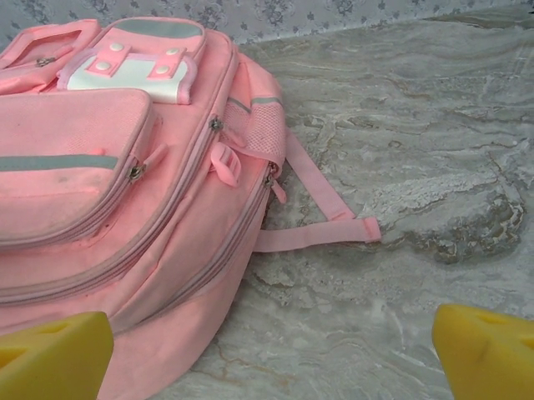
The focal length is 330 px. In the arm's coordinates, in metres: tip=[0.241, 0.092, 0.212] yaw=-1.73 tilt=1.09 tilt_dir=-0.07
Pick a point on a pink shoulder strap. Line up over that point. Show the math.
Pink shoulder strap: at (321, 235)
Spot straight below the gripper: (318, 396)
Gap right in the image ≈ 0.018 m
Gap up in the image ≈ 0.140 m
Image right, in the arm's axes = (cos(yaw), sin(yaw)) = (cos(-1.73), sin(-1.73)) = (-0.159, -0.987)
Image up, in the arm's axes = (-sin(yaw), cos(yaw)) = (0.987, -0.159)
Move = gap right · image right + gap up · image up = 0.018 · (-0.159, -0.987) + 0.140 · (0.987, -0.159) = (0.135, -0.040) m
New position = tip + move = (0.241, 0.092) + (0.135, -0.040) = (0.376, 0.052) m
Distance to move = √(0.135² + (-0.040)²) = 0.141 m
Lined up before moving (within 0.02 m)? 0.141 ≥ 0.02, so no
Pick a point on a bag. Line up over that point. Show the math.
Bag: at (125, 175)
Spot straight below the gripper: (318, 396)
Gap right in the image ≈ -0.105 m
Gap up in the image ≈ 0.118 m
Image right, in the arm's axes = (cos(yaw), sin(yaw)) = (cos(-1.73), sin(-1.73)) = (-0.159, -0.987)
Image up, in the arm's axes = (-sin(yaw), cos(yaw)) = (0.987, -0.159)
Move = gap right · image right + gap up · image up = -0.105 · (-0.159, -0.987) + 0.118 · (0.987, -0.159) = (0.133, 0.085) m
New position = tip + move = (0.241, 0.092) + (0.133, 0.085) = (0.374, 0.177) m
Distance to move = √(0.133² + 0.085²) = 0.158 m
Lined up before moving (within 0.02 m)? 0.158 ≥ 0.02, so no
